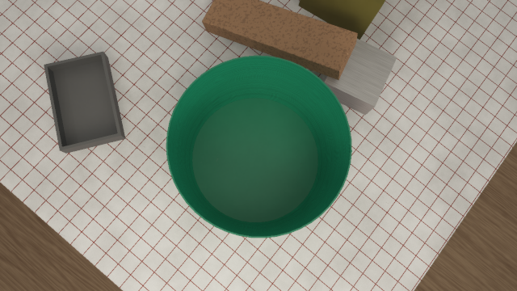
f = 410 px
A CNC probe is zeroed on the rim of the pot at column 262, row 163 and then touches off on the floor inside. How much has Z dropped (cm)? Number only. 10.8
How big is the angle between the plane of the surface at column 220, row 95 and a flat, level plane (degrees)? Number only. 76
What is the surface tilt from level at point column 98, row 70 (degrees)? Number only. 0
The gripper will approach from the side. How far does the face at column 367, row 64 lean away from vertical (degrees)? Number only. 90
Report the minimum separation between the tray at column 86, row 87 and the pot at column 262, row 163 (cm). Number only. 8.7
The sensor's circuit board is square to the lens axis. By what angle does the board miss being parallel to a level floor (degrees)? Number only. 12
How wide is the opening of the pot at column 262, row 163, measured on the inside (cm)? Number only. 20.6
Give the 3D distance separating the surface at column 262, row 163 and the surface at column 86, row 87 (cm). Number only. 27.1
